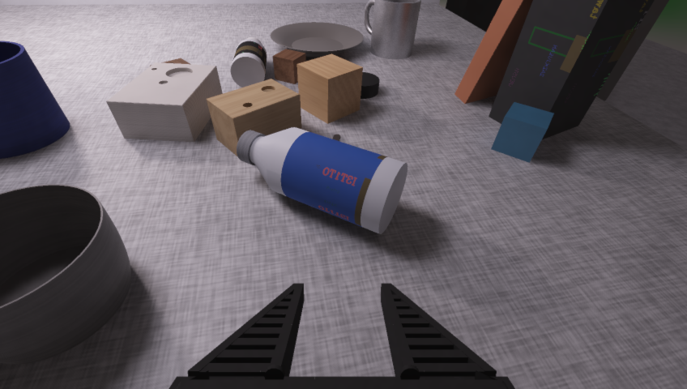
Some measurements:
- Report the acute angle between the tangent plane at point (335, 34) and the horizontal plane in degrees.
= 27
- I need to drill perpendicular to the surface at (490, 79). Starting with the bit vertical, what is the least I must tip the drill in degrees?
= 77
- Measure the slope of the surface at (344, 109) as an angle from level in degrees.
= 90
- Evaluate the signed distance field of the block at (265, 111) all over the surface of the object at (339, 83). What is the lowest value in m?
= 0.037
